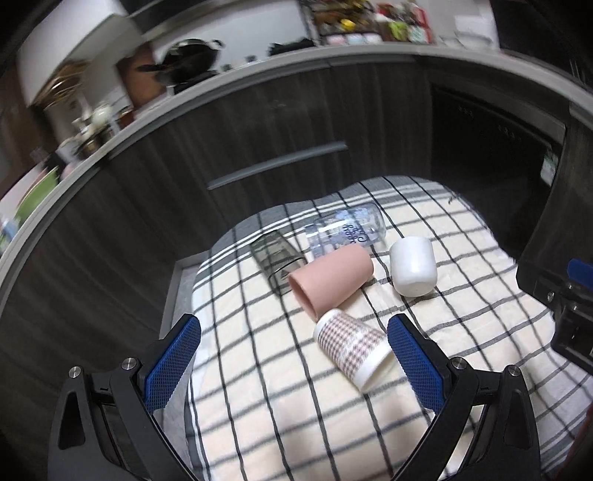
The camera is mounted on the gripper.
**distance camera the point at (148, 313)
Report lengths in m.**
0.80m

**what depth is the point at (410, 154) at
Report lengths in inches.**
33in

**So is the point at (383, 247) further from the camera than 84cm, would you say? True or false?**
false

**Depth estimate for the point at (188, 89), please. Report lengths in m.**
0.56m

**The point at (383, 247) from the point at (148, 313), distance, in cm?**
93cm

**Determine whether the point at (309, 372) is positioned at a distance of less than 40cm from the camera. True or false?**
true

